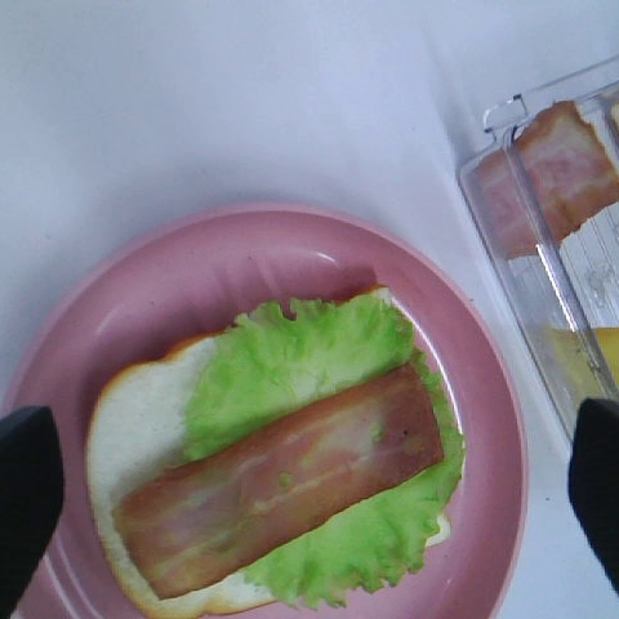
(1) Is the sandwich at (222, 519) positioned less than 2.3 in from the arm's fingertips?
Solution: no
